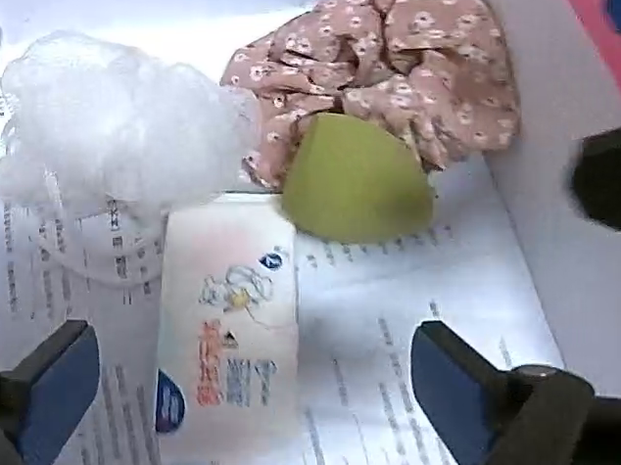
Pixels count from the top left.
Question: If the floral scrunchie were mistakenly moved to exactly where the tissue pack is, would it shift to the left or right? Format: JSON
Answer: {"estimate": "left"}

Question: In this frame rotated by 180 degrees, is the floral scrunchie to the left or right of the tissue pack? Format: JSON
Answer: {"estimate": "left"}

